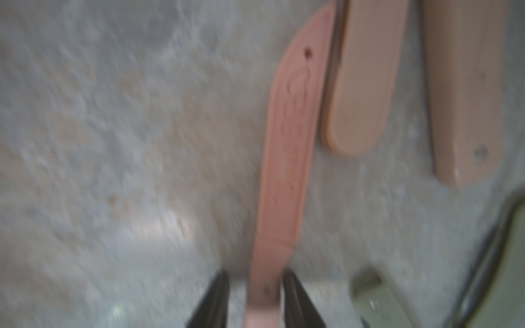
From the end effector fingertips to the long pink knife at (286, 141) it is 6.6 centimetres.
